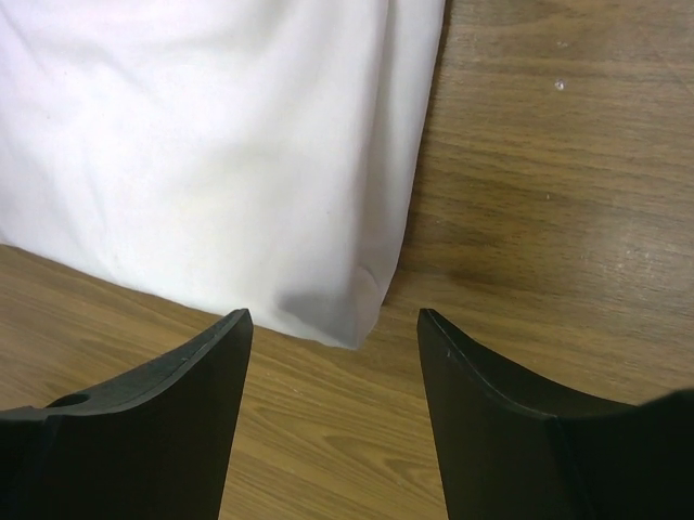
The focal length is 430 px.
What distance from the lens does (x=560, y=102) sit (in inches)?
5.05

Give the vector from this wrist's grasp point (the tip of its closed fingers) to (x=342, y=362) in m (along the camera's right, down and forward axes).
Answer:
(0.002, 0.029, 0.058)

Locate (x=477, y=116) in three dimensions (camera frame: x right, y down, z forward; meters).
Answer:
(0.042, -0.048, 0.139)

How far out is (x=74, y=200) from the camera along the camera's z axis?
7.87 inches

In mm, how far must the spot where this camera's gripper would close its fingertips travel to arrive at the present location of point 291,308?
22

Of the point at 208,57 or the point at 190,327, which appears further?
the point at 190,327

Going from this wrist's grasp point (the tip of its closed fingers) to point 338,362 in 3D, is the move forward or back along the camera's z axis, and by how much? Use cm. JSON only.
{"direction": "forward", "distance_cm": 5.9}

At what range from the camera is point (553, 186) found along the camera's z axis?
0.138 metres

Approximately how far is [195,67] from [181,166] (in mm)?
38

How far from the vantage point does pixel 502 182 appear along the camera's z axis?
0.144 metres

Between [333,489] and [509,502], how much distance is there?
0.685ft

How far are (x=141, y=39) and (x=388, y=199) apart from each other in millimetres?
115

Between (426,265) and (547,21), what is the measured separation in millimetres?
89

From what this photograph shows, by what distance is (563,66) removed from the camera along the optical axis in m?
0.124

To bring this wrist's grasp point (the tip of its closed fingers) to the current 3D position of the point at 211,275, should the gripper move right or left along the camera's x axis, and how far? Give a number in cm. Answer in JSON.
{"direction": "left", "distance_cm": 5.2}

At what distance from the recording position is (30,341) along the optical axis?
0.326m

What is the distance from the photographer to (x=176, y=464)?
87 millimetres

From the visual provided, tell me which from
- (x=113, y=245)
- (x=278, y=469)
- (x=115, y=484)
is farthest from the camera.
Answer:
(x=278, y=469)

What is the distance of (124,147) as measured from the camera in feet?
0.593

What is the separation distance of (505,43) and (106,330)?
0.279 m

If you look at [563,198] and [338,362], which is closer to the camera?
[563,198]

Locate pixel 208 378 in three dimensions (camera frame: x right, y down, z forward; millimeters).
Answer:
(-35, 29, 106)

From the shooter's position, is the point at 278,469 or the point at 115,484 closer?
the point at 115,484

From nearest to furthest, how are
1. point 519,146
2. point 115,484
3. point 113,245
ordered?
1. point 115,484
2. point 519,146
3. point 113,245

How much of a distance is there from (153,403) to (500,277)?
124mm

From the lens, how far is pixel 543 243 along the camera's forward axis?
14.7cm

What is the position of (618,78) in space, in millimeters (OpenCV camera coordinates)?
(77, -53, 120)
